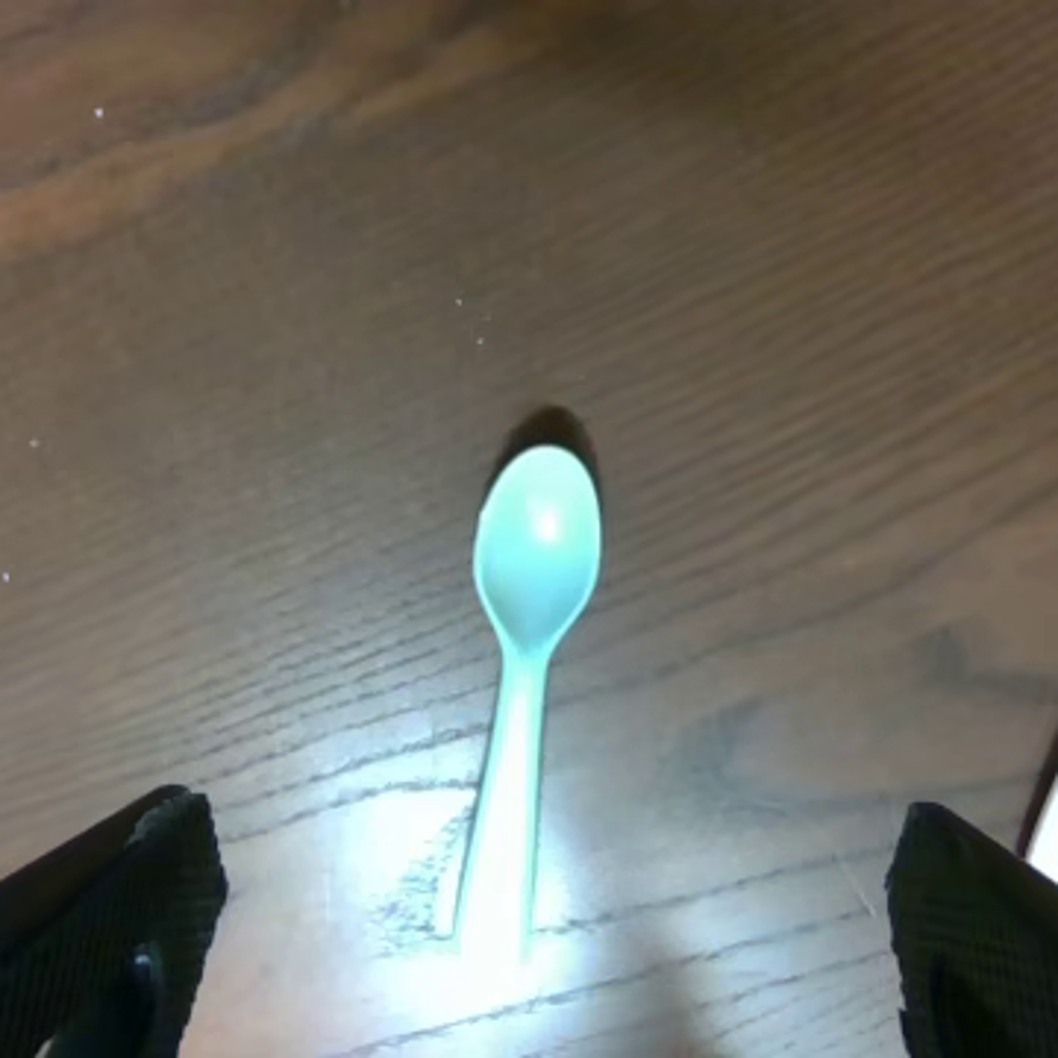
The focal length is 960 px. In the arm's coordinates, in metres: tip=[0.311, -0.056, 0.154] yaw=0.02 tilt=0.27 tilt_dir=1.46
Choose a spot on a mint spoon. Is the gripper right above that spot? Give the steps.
Mint spoon: pixel (527, 636)
Where the gripper would land: (522, 563)
Gap right in the picture: about 0.001 m
Gap up in the picture: about -0.019 m
Picture right, in the arm's axes = (cos(yaw), sin(yaw)) = (cos(0.02), sin(0.02)) = (1.000, 0.020)
Picture up, in the arm's axes = (-sin(yaw), cos(yaw)) = (-0.020, 1.000)
Move = gap right * picture right + gap up * picture up = 0.001 * (1.000, 0.020) + (-0.019) * (-0.020, 1.000) = (0.001, -0.019) m
New position = tip + move = (0.311, -0.056) + (0.001, -0.019) = (0.312, -0.075) m
Length of the move = sqrt(0.001^2 + (-0.019)^2) = 0.019 m
Lined up (within 0.02 m)? 0.019 < 0.02, so yes
